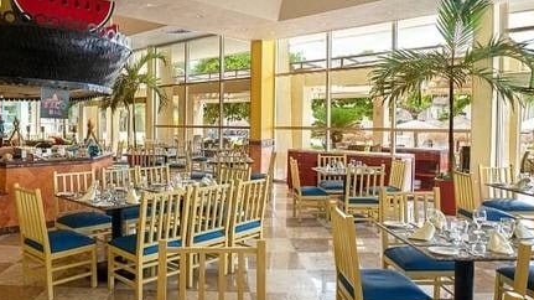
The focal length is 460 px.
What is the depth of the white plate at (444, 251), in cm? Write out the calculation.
Opposite edges: (426, 248), (459, 253)
Actual size ~ 21.4 cm
Size in pixels = sqrt((459 - 426)**2 + (253 - 248)**2) = 33 px
Depth = focal length * actual size / size in pixels = 460 * 21.4 / 33 = 298.3 cm
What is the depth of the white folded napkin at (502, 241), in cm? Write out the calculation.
Opposite edges: (487, 245), (512, 245)
Actual size ~ 16.2 cm
Size in pixels = 512 - 487 = 25 px
Depth = focal length * actual size / size in pixels = 460 * 16.2 / 25 = 298.1 cm
